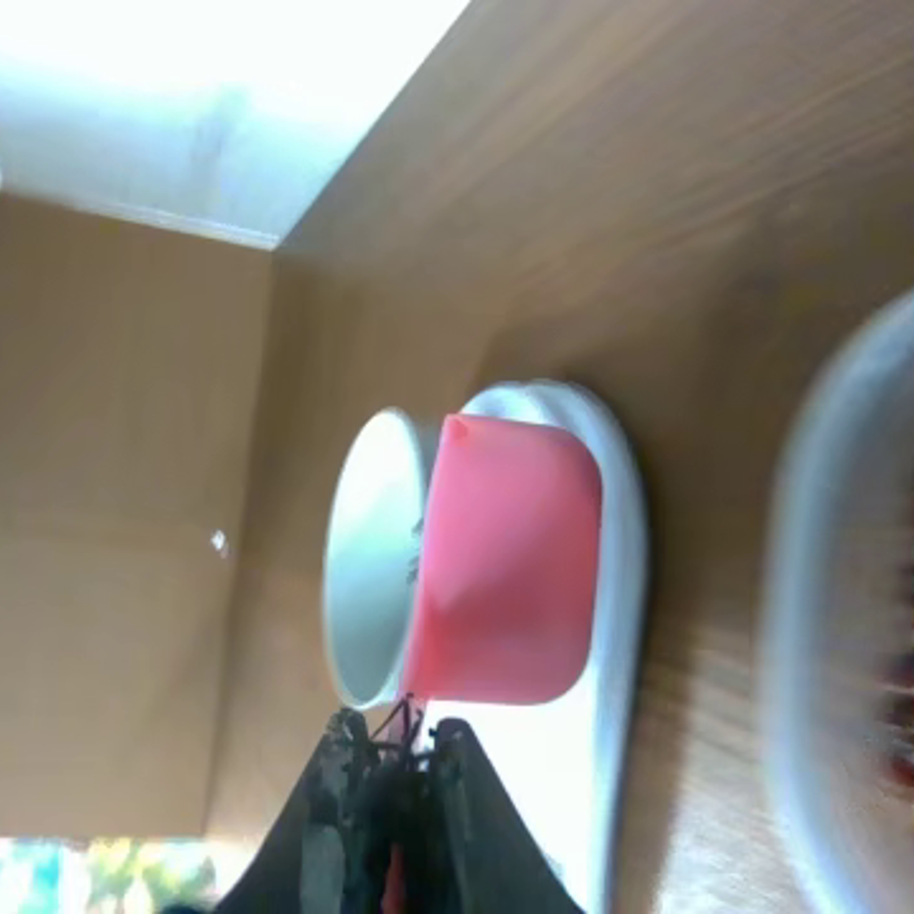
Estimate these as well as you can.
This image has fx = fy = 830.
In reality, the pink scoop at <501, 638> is 2.6 cm wide.
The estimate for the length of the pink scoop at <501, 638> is 4.0 cm.
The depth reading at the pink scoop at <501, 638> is 11.4 cm.
